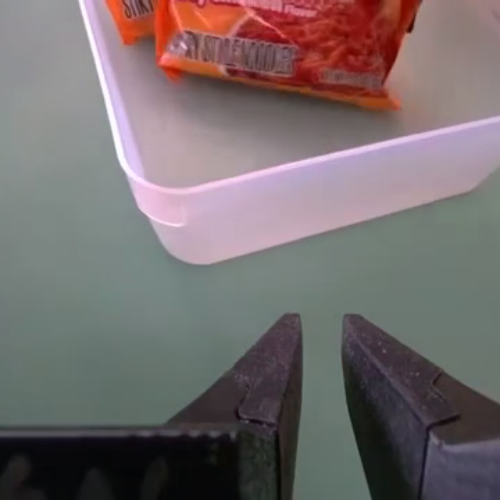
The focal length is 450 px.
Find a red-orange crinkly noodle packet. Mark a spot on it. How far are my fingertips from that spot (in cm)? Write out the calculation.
Where the fingertips would meet: at (323, 333), depth ~ 11.0 cm
Red-orange crinkly noodle packet: at (313, 47), depth ~ 22.7 cm
Forward = object depth - fingertip depth = 22.7 - 11.0 = 11.7 cm
Right of the fingertips ~ 0.6 cm
Down from the fingertips ~ -12.4 cm
Distance = sqrt(forward**2 + right**2 + down**2) = sqrt(11.7**2 + 0.6**2 + (-12.4)**2) = 17.1 cm
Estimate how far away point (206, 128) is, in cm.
22.8
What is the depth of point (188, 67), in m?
0.230
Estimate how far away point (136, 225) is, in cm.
20.2
